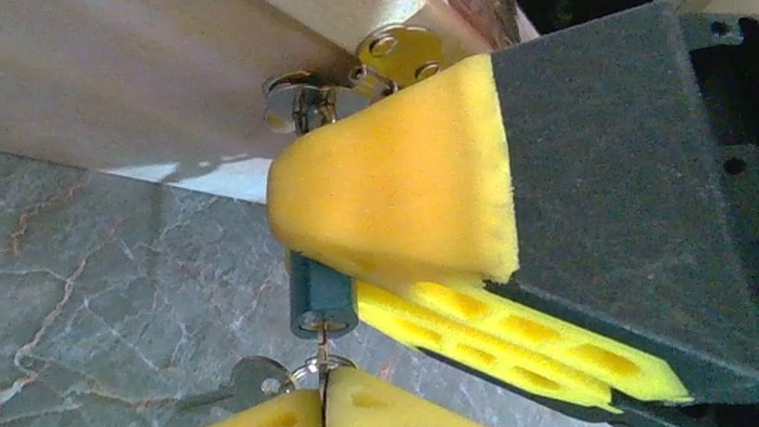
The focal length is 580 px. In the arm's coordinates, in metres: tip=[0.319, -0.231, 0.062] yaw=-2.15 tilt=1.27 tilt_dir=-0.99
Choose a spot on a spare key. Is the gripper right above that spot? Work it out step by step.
Spare key: pixel (237, 387)
Where the gripper would land: (323, 402)
Gap right in the picture ≈ 0.026 m, ignoring height (the point only appears left of the landing spot because of the viewpoint)
Gap up in the picture ≈ 0.018 m
Picture right, in the arm's axes = (cos(yaw), sin(yaw)) = (cos(-2.15), sin(-2.15)) = (-0.547, -0.837)
Picture up, in the arm's axes = (-sin(yaw), cos(yaw)) = (0.837, -0.547)
Move = gap right * picture right + gap up * picture up = 0.026 * (-0.547, -0.837) + 0.018 * (0.837, -0.547) = (0.001, -0.032) m
New position = tip + move = (0.319, -0.231) + (0.001, -0.032) = (0.320, -0.263) m
Length of the move = sqrt(0.001^2 + (-0.032)^2) = 0.032 m
Lined up (within 0.02 m)? 0.032 >= 0.02, so no
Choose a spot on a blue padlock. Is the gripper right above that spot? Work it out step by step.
Blue padlock: pixel (323, 297)
Where the gripper would land: (323, 402)
Gap right in the picture ≈ -0.009 m
Gap up in the picture ≈ 0.013 m
Picture right, in the arm's axes = (cos(yaw), sin(yaw)) = (cos(-2.15), sin(-2.15)) = (-0.547, -0.837)
Picture up, in the arm's axes = (-sin(yaw), cos(yaw)) = (0.837, -0.547)
Move = gap right * picture right + gap up * picture up = -0.009 * (-0.547, -0.837) + 0.013 * (0.837, -0.547) = (0.016, 0.000) m
New position = tip + move = (0.319, -0.231) + (0.016, 0.000) = (0.335, -0.231) m
Length of the move = sqrt(0.016^2 + 0.000^2) = 0.016 m
Lined up (within 0.02 m)? 0.016 < 0.02, so yes
